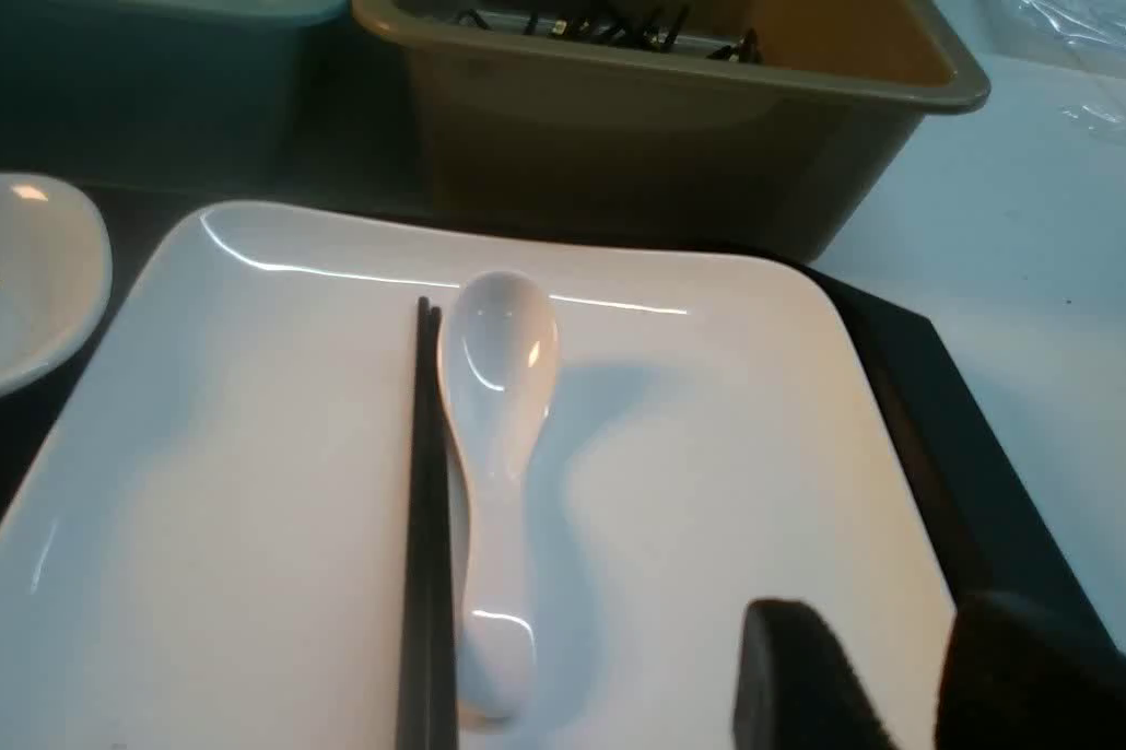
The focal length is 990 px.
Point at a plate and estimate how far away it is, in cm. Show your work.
Position in the image: (241, 491)
Edges: (19, 494), (911, 494)
Span in pixels = 911 - 19 = 892 px
Real span ~ 24.7 cm
Depth = focal length * real span / span in pixels = 990 * 24.7 / 892 = 27.4 cm
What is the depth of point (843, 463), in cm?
30.5
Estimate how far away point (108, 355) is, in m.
0.303
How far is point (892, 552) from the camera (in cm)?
27.8
